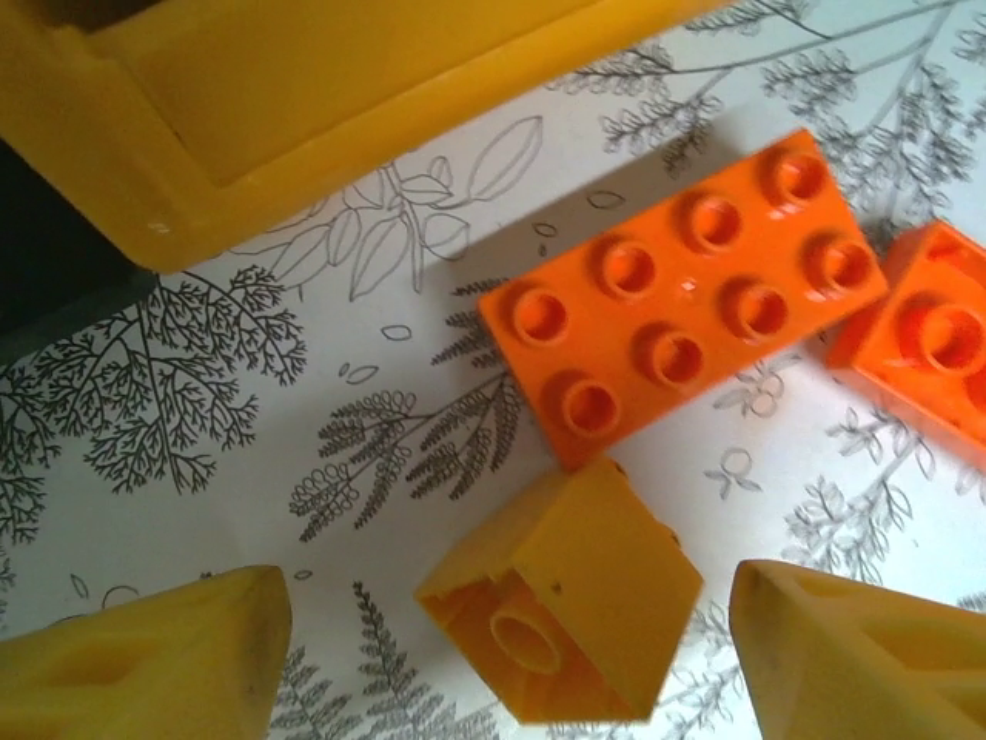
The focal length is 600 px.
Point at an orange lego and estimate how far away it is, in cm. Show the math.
Position in the image: (613, 332)
Edges: (523, 385), (849, 210)
Size in pixels = sqrt((849 - 523)**2 + (385 - 210)**2) = 370 px
Real size ~ 6.2 cm
Depth = focal length * real size / size in pixels = 600 * 6.2 / 370 = 10.1 cm
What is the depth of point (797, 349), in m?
0.119
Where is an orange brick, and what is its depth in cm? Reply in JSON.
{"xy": [912, 353], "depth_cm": 10.8}
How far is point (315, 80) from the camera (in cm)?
7.4
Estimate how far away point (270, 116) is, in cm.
7.5
